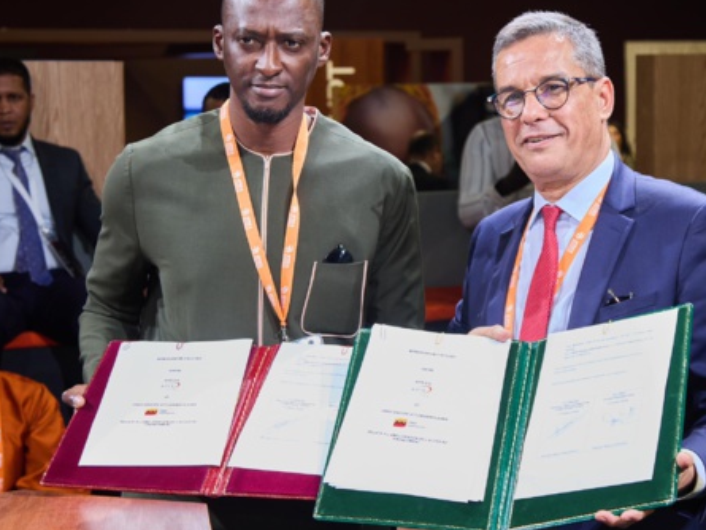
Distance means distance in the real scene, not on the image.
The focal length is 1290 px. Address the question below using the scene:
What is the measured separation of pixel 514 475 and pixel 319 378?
42cm

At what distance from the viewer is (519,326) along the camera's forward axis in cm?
194

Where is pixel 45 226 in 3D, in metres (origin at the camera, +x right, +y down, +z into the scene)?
(-1.15, -0.15, 4.86)

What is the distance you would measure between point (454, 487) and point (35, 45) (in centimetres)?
747

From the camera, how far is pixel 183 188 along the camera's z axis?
2364 mm

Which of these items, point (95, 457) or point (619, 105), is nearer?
point (95, 457)

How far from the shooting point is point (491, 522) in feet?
5.60

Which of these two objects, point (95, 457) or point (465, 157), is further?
point (465, 157)

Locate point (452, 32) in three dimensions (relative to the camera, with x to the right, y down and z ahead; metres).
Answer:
(0.80, -1.87, 10.36)

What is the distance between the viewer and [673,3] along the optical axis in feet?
35.9

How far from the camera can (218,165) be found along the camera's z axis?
237cm

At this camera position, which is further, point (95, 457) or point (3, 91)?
point (3, 91)

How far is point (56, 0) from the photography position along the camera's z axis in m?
9.19

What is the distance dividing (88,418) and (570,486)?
0.82 m

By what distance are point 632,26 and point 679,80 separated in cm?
460

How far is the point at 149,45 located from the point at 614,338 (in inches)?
301

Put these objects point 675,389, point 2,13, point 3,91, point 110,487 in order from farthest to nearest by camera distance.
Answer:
point 2,13 → point 3,91 → point 110,487 → point 675,389

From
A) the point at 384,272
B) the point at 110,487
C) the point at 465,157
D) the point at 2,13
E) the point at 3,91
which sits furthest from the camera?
the point at 2,13

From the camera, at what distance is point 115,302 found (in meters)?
2.46

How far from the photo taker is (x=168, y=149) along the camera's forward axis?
2.41m

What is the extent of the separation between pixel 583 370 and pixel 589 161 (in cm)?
38

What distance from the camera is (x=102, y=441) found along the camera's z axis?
2.04 metres

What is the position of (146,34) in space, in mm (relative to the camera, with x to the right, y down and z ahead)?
(-1417, -1586, 8894)
